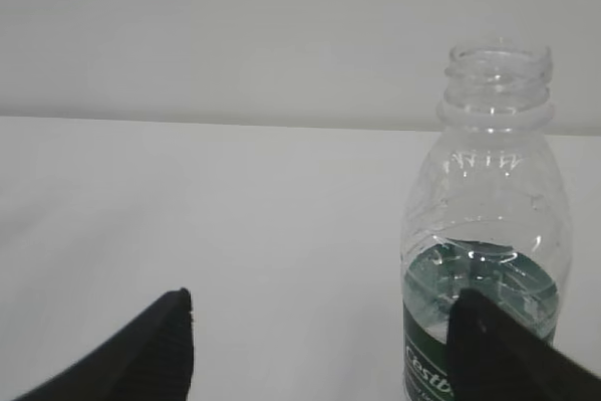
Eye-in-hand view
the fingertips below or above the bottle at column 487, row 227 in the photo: below
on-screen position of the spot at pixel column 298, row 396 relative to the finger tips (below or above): below
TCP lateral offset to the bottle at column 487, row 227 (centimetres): right: 5.7
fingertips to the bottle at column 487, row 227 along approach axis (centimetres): 4.3
